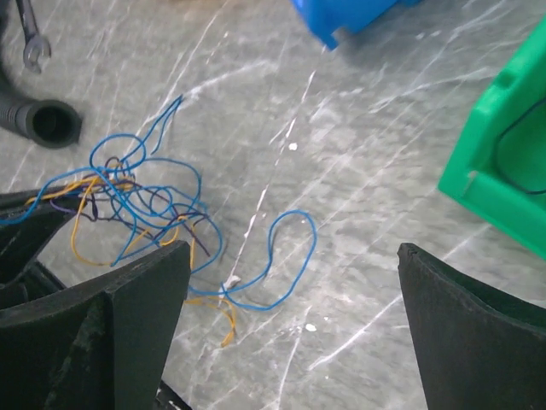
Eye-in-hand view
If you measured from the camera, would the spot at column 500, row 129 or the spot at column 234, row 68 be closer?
spot at column 500, row 129
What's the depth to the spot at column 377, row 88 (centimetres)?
26.2
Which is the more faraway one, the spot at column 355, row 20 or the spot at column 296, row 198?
spot at column 296, row 198
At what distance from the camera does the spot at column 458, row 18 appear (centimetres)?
23.4
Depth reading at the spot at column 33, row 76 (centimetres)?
50.1
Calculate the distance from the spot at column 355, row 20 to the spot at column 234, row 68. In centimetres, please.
12.1
